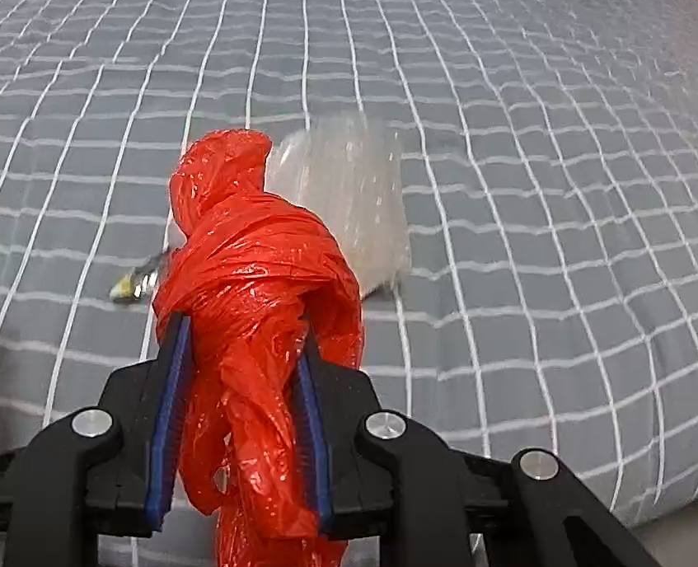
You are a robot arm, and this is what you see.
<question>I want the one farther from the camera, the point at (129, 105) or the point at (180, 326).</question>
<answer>the point at (129, 105)</answer>
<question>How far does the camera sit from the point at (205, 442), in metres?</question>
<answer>0.107 m</answer>
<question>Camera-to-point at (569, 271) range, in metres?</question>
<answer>0.359 m</answer>
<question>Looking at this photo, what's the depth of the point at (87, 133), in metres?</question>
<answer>0.363 m</answer>
